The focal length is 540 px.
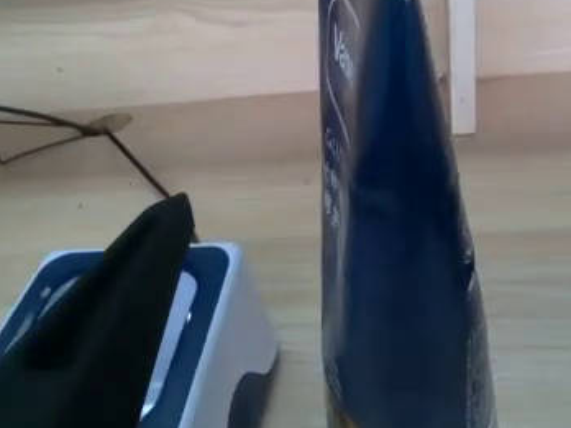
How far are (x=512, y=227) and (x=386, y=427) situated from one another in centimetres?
21.4

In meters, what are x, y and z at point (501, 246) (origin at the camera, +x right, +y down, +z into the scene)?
(0.122, 0.019, 0.294)

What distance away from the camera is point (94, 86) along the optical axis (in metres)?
0.553

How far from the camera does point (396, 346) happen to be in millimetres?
110

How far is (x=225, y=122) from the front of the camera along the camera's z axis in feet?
1.708

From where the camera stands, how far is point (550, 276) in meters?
0.268

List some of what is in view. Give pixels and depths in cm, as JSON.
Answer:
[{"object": "tube", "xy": [401, 232], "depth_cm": 9.2}, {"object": "scanner", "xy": [196, 346], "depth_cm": 19.7}]

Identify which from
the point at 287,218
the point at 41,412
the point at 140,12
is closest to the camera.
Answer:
the point at 41,412

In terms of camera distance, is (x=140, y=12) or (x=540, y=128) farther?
(x=140, y=12)

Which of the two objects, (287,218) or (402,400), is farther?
(287,218)

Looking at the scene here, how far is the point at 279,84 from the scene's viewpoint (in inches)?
19.73

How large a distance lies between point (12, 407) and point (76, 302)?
20 millimetres

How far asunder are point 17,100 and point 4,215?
0.187 meters

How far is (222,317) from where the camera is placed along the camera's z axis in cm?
20.6

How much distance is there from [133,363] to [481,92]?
1.342 feet

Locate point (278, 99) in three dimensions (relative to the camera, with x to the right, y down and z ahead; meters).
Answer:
(-0.005, -0.107, 0.512)

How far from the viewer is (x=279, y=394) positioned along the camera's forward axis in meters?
0.249

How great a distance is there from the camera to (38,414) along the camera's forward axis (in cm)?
7.2
